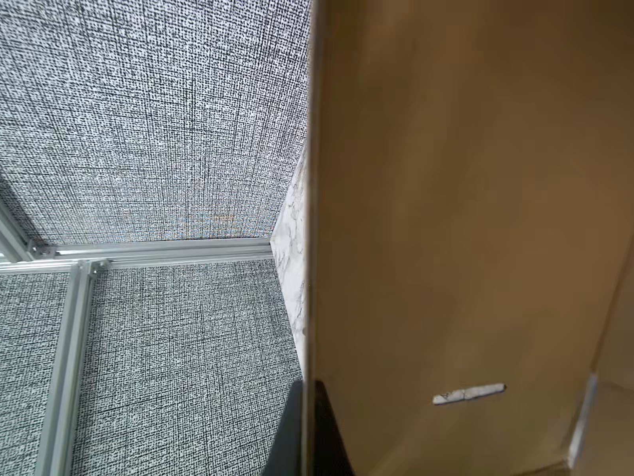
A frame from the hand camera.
(1) nearer the camera? the spot at pixel (123, 400) or the spot at pixel (138, 83)
A. the spot at pixel (123, 400)
B. the spot at pixel (138, 83)
Solution: B
(2) How much more distant than the spot at pixel (284, 264) is the spot at pixel (257, 250)?
A. 12.8 cm
B. 58.1 cm
C. 27.3 cm
Solution: A
(3) I'd like to know the distance between the spot at pixel (138, 83) and the spot at pixel (22, 135).
A. 17.5 cm
B. 9.8 cm
Solution: A
(4) I'm trying to figure out if the spot at pixel (22, 135) or the spot at pixel (241, 400) is closer to the camera. Which?
A. the spot at pixel (241, 400)
B. the spot at pixel (22, 135)
Solution: B
(5) distance the spot at pixel (257, 250) and the spot at pixel (117, 158)
A. 73.5 cm
B. 35.1 cm
Solution: B
(6) What's the spatial distance between the spot at pixel (284, 264) and the spot at pixel (123, 400)?
A. 20.6 cm
B. 63.9 cm
C. 112.6 cm
D. 36.3 cm
Solution: D
